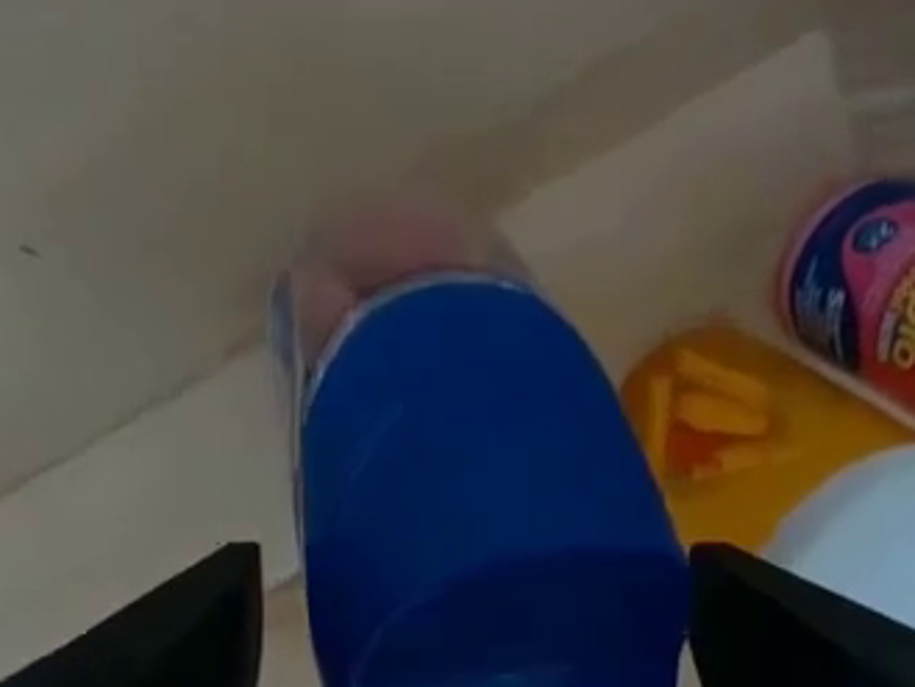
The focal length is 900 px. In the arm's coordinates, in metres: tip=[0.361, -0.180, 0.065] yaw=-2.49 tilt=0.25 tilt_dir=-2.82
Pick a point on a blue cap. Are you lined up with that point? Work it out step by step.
Blue cap: at (493, 552)
Spot straight below the gripper: (487, 587)
Gap right in the picture ≈ -0.008 m
Gap up in the picture ≈ 0.020 m
Picture right, in the arm's axes = (cos(yaw), sin(yaw)) = (cos(-2.49), sin(-2.49)) = (-0.795, -0.606)
Picture up, in the arm's axes = (-sin(yaw), cos(yaw)) = (0.606, -0.795)
Move = gap right * picture right + gap up * picture up = -0.008 * (-0.795, -0.606) + 0.020 * (0.606, -0.795) = (0.018, -0.011) m
Target = tip + move = (0.361, -0.180) + (0.018, -0.011) = (0.379, -0.191) m
Distance to move = sqrt(0.018^2 + (-0.011)^2) = 0.021 m
Lined up (within 0.02 m)? 0.021 >= 0.02, so no
